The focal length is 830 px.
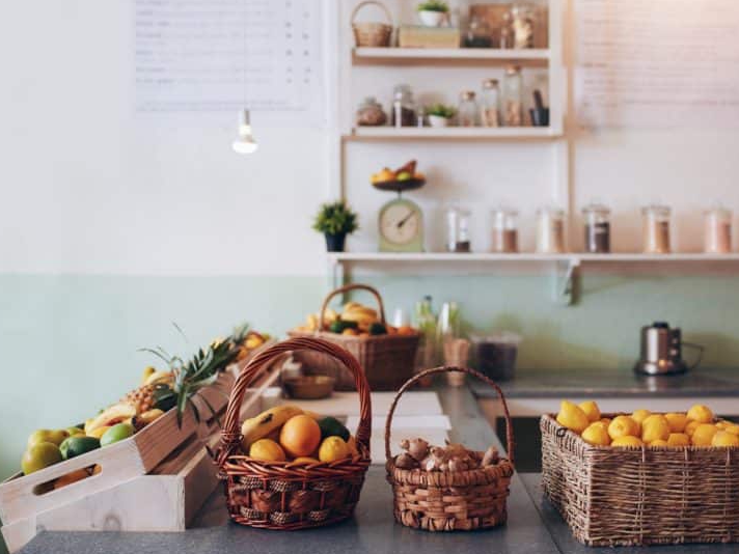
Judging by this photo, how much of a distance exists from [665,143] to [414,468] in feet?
8.73

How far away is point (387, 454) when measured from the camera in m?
1.66

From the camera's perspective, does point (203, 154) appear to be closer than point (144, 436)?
No

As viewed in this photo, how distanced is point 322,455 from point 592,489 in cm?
51

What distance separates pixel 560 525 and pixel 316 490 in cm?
48

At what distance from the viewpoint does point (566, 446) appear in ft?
5.28

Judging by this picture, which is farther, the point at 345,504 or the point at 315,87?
the point at 315,87

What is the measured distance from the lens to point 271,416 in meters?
1.70

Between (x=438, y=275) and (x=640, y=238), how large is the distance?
93 centimetres

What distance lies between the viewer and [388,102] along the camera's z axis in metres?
3.72

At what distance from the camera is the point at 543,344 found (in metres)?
3.78

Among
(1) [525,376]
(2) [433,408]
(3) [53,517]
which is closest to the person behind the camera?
(3) [53,517]

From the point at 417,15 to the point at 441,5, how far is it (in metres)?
0.22

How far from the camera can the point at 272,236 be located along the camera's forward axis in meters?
3.75

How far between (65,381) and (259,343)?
118 centimetres

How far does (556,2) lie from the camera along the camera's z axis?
3473 millimetres

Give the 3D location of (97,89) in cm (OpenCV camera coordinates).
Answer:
(-123, -84, 372)

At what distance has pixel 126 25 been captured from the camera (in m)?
3.72

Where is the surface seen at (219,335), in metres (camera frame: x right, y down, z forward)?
(-0.67, 0.26, 3.73)

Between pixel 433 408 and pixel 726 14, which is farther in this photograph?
pixel 726 14

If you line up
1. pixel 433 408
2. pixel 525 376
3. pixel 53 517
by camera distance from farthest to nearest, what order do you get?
pixel 525 376
pixel 433 408
pixel 53 517

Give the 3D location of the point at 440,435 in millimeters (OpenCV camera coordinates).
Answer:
(203, 451, 2376)

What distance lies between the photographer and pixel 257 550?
4.90 ft
